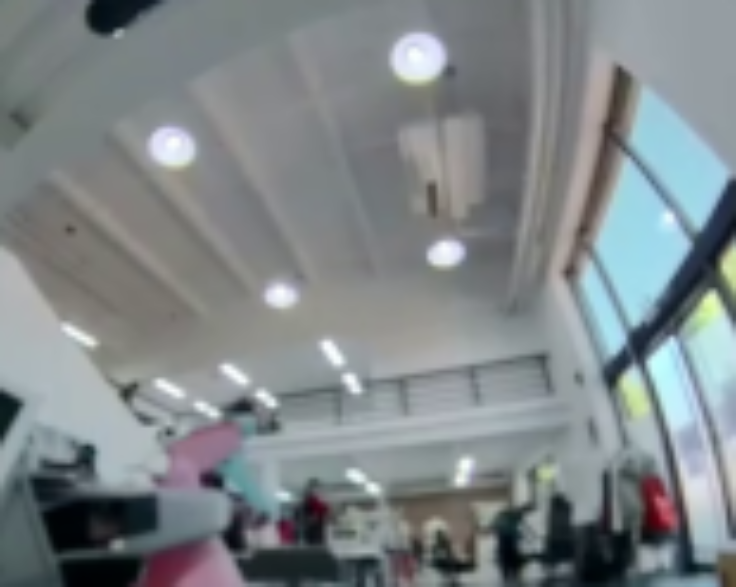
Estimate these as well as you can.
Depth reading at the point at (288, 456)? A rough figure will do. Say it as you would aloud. five hundred eighty centimetres
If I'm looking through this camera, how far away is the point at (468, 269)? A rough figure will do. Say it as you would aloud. seven hundred twenty-two centimetres
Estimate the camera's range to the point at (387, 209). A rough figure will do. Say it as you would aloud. six hundred thirty-three centimetres
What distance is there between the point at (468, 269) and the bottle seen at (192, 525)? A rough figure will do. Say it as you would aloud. seven hundred thirty-nine centimetres
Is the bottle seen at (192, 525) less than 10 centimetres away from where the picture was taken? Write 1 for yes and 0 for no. 0
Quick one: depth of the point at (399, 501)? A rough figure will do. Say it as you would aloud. six hundred twenty centimetres
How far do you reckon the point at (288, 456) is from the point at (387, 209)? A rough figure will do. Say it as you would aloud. four hundred sixty centimetres
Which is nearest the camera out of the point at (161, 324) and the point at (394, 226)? the point at (394, 226)
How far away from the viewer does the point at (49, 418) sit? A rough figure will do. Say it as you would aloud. two hundred sixty-four centimetres
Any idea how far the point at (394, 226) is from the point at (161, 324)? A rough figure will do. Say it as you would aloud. five hundred sixty-nine centimetres
